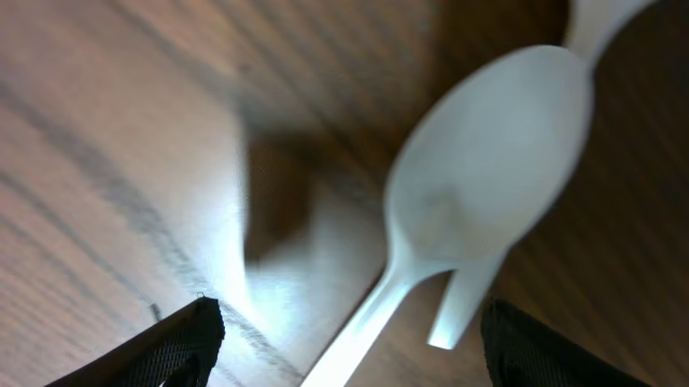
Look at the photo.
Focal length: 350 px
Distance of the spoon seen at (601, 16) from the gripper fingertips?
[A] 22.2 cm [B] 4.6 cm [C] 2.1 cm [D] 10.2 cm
[D]

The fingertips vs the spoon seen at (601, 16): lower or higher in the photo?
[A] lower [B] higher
[A]

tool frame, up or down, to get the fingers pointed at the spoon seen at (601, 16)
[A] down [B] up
[B]

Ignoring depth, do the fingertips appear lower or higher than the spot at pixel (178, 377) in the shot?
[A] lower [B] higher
[B]

